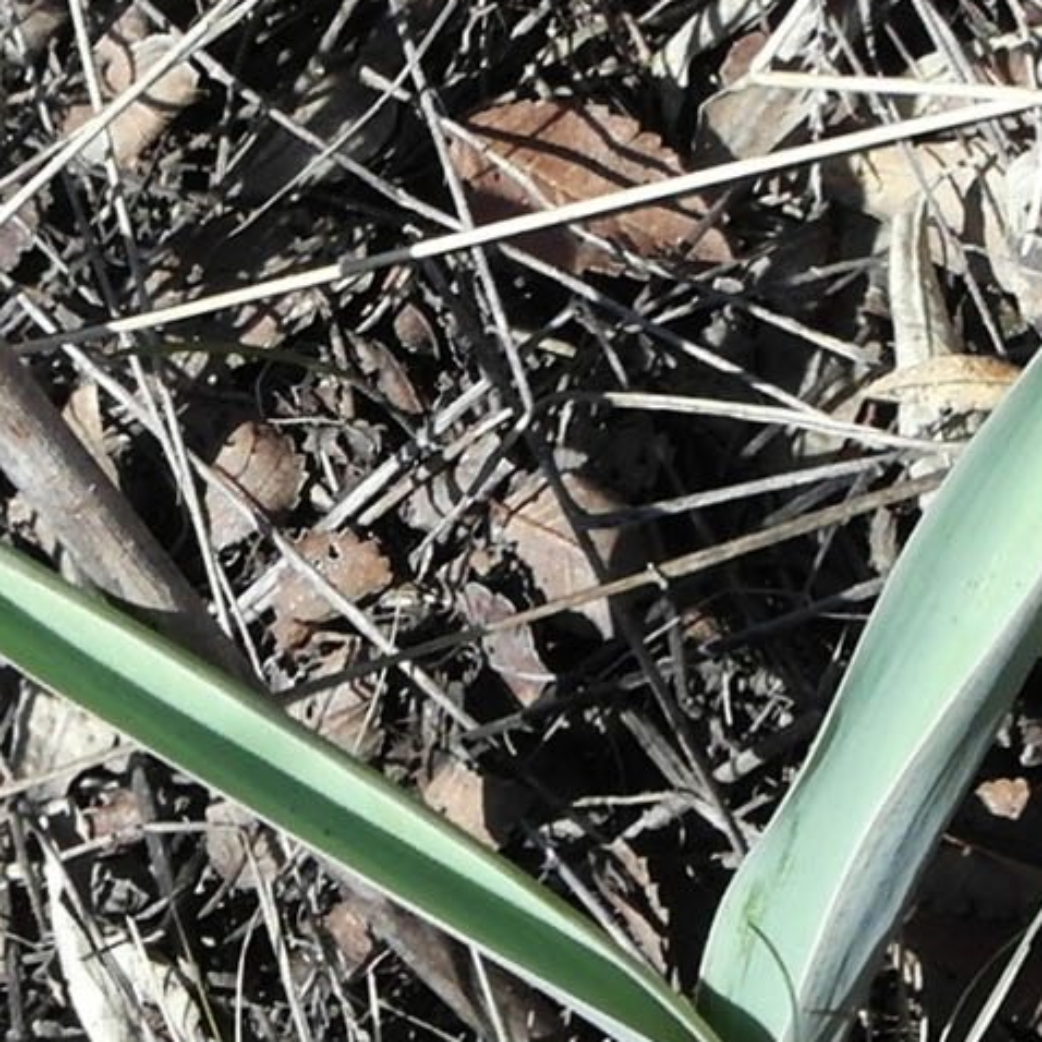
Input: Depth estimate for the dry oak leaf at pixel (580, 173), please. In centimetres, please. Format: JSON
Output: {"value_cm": 42.9}
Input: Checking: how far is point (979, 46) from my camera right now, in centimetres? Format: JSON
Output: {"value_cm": 42.3}
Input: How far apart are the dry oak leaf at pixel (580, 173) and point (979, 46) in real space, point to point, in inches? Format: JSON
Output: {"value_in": 2.2}
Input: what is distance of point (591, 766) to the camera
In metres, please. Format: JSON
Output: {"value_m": 0.419}
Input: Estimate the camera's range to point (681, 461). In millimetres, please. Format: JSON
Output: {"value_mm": 428}
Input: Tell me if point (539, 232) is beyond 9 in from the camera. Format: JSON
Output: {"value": true}
